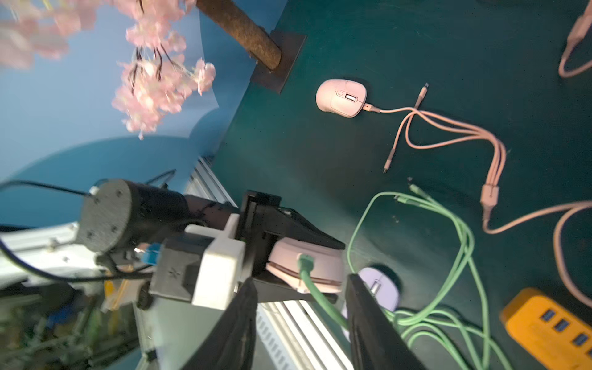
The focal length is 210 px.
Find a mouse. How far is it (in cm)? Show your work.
Position in the image: (340, 94)
Opposite edges: (317, 90), (364, 102)
Apparent size = √((364 − 317)² + (102 − 90)²) = 49 px
Real size ≈ 9.4 cm
Depth = focal length × real size / apparent size = 210 × 9.4 / 49 = 40.3 cm
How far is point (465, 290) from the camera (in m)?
0.255
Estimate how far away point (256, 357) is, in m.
0.417
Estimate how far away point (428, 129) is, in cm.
31.1
